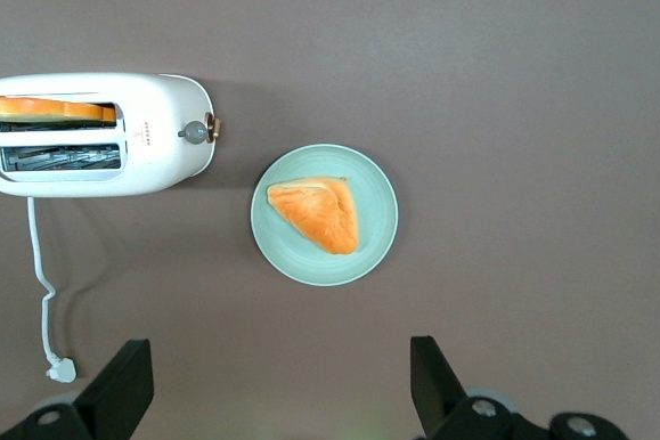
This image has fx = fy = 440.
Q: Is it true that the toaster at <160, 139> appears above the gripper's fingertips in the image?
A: yes
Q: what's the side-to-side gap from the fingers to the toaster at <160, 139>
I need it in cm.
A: left by 14.6 cm
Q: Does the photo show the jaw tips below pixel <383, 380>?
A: no
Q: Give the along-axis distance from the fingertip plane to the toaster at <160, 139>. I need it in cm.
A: 29.9 cm
